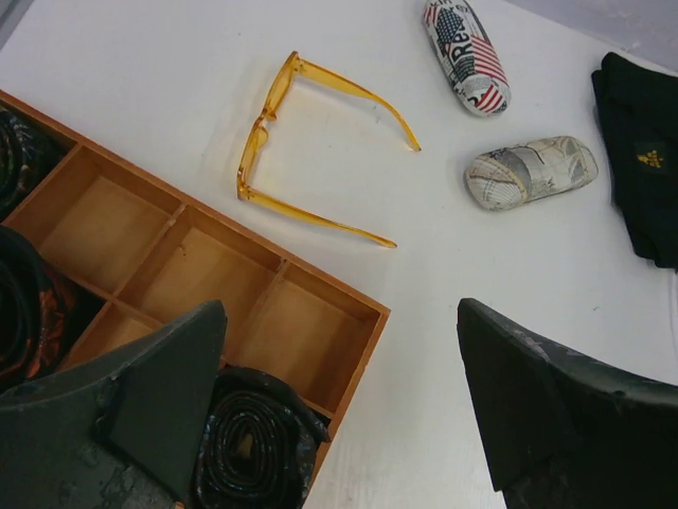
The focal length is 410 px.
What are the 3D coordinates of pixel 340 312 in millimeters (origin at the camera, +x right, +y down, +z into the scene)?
(-4, 49, 347)

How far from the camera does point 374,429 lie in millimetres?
328

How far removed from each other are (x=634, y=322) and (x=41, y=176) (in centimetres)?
54.8

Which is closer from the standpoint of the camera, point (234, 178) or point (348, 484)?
point (348, 484)

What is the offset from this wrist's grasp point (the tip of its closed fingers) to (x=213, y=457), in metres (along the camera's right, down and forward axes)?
(-0.076, 0.102, 0.094)

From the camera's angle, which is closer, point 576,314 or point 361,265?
point 361,265

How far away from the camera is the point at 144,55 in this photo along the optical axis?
0.381 m

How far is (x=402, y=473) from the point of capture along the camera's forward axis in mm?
323

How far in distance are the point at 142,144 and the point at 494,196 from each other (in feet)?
1.059

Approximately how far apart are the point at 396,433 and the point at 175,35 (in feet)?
1.367

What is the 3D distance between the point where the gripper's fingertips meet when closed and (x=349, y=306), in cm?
18.4

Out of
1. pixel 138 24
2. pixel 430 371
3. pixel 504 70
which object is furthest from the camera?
pixel 504 70

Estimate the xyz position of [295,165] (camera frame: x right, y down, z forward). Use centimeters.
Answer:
(-4.7, -8.2, 38.5)

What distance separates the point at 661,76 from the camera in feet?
1.788

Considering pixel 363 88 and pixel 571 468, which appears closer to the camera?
pixel 571 468

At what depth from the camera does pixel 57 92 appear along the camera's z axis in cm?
34.9

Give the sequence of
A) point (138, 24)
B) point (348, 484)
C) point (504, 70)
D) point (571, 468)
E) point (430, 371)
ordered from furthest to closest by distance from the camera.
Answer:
point (504, 70)
point (138, 24)
point (430, 371)
point (348, 484)
point (571, 468)

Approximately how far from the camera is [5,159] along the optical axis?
0.877 feet

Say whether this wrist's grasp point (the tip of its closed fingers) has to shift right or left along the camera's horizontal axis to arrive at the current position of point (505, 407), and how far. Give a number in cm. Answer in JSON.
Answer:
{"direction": "right", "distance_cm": 4.3}

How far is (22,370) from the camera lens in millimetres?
225

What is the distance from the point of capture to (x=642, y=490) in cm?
6.1

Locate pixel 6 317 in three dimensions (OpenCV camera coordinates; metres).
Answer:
(-0.195, 0.037, 0.236)

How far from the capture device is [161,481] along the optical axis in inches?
3.75

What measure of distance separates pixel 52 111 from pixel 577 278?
0.516m

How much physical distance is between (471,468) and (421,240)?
0.200 m

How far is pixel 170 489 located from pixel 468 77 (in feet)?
1.470

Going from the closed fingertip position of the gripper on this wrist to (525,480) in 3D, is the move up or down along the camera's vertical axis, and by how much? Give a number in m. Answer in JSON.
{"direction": "down", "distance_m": 0.032}
